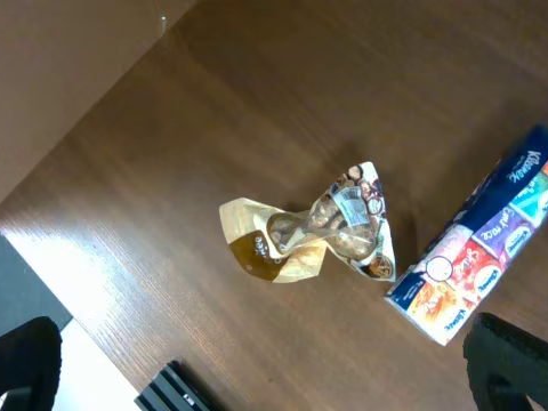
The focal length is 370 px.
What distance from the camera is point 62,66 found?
49.2cm

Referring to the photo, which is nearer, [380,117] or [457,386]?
[457,386]

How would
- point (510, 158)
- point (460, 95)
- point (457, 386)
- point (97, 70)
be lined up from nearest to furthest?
point (457, 386), point (510, 158), point (460, 95), point (97, 70)

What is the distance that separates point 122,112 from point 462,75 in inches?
19.52

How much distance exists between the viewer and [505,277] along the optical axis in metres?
0.44

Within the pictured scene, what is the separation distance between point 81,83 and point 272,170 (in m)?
0.30

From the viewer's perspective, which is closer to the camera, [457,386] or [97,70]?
[457,386]

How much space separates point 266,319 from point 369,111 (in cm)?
31.1

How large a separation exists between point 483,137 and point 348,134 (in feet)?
0.57

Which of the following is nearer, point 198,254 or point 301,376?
point 301,376

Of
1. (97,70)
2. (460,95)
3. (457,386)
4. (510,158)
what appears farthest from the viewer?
(97,70)

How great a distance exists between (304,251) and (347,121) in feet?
0.65

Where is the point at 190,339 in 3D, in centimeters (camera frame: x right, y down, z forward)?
(-10.8, 17.4, 48.0)

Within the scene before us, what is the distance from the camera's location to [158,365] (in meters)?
0.48

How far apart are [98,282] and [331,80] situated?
0.43 m

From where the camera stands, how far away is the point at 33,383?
0.243 feet

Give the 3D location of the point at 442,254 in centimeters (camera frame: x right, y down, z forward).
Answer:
(18.4, 5.3, 40.1)

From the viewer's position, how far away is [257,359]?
0.46 m

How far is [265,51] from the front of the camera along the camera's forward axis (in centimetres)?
55.4

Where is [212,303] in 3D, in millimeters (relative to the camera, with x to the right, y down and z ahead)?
(-79, 128, 486)

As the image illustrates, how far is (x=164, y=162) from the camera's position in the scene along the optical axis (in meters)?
0.54

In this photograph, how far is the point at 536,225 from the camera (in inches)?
15.47

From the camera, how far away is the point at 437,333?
384 millimetres
